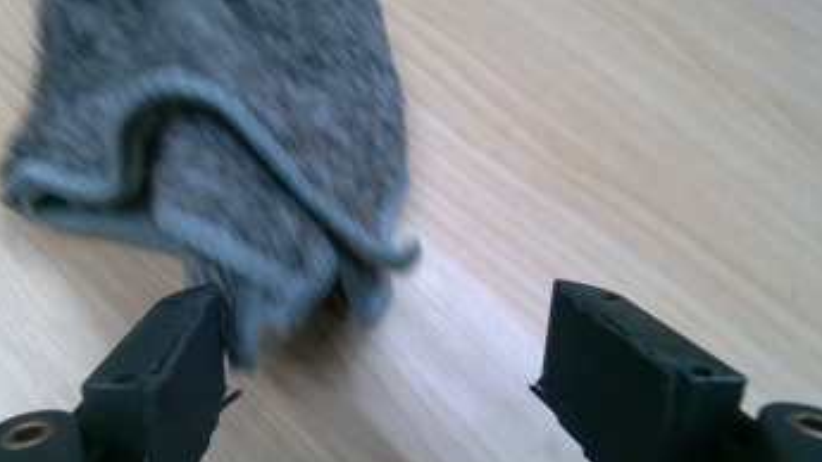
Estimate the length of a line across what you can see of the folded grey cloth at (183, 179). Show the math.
Actual span ~ 12.3 cm
Edges: (1, 179), (408, 179)
Apparent span = 408 - 1 = 407 px
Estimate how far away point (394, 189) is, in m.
0.169
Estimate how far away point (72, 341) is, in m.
0.136
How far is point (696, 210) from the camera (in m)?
0.192
